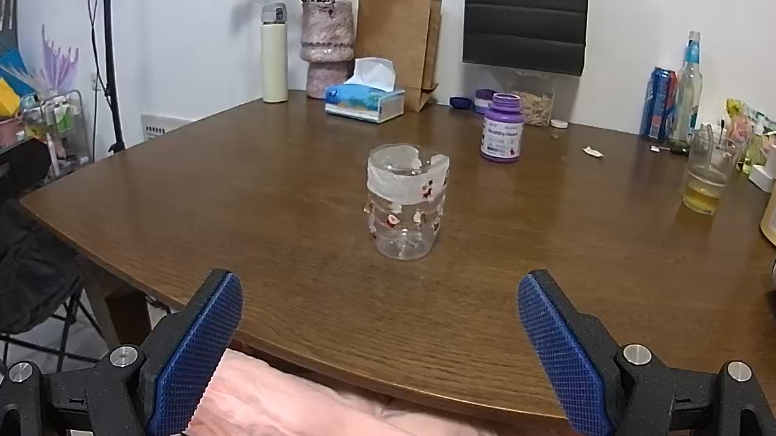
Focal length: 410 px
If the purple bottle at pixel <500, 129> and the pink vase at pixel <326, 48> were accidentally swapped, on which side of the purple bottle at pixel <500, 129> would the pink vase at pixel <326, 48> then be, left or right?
right

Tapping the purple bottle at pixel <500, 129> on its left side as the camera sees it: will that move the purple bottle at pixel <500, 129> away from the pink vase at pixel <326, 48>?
yes

